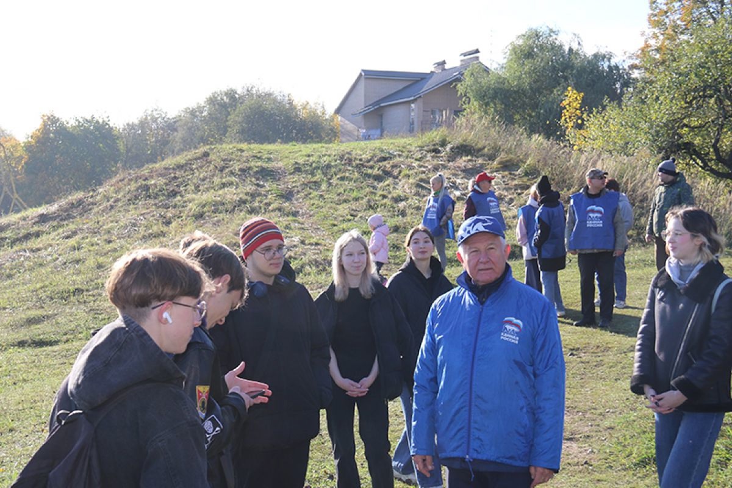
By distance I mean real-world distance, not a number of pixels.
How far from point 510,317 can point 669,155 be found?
18.9 m

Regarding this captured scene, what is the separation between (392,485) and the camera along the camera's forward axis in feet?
15.6

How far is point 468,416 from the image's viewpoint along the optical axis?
3277mm

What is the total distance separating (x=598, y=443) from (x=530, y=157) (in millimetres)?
18156

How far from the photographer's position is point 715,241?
3.96 meters

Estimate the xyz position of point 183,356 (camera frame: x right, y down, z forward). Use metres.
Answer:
(-0.76, 0.47, 2.76)

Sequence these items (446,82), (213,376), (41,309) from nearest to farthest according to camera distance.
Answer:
(213,376) < (41,309) < (446,82)

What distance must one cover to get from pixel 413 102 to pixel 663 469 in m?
45.5

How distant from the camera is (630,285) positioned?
42.6 ft

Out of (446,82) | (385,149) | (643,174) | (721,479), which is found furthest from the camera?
(446,82)

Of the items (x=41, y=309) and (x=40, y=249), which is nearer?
(x=41, y=309)

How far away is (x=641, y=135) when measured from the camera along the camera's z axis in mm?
19906

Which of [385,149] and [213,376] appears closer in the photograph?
[213,376]

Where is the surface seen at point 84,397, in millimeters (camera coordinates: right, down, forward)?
(-845, 461, 1990)

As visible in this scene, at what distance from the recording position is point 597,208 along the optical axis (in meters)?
9.62

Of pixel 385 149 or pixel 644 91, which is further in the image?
pixel 385 149

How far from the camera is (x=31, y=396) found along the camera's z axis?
8922 mm

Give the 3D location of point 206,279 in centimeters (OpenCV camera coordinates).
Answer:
(-58, 13, 240)

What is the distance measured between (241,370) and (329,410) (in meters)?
1.60

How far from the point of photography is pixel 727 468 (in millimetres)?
5074

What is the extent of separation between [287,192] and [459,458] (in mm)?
20698

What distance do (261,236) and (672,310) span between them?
253 centimetres

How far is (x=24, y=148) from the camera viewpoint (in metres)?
48.0
